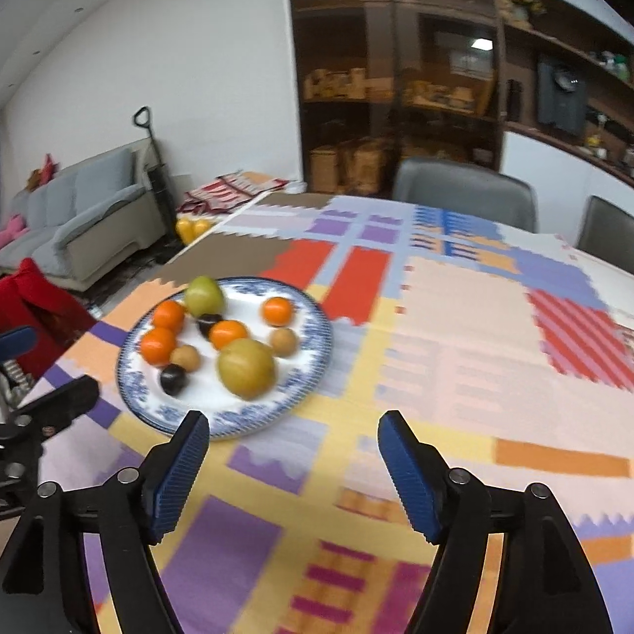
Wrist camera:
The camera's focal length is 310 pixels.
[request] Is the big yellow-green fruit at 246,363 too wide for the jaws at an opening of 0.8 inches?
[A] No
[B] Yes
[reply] [B] Yes
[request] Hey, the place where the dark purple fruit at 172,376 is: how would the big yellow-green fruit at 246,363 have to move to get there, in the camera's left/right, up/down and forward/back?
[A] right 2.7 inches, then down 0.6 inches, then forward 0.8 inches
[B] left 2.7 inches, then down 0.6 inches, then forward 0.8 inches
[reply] [B] left 2.7 inches, then down 0.6 inches, then forward 0.8 inches
